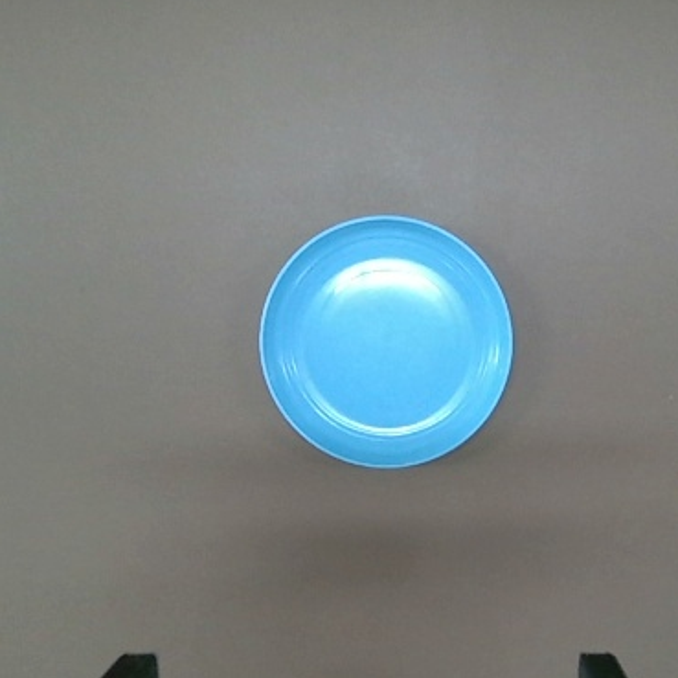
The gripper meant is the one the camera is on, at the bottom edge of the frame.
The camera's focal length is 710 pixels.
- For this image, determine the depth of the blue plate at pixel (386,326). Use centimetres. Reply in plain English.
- The z-distance from the camera to the blue plate is 57 centimeters.
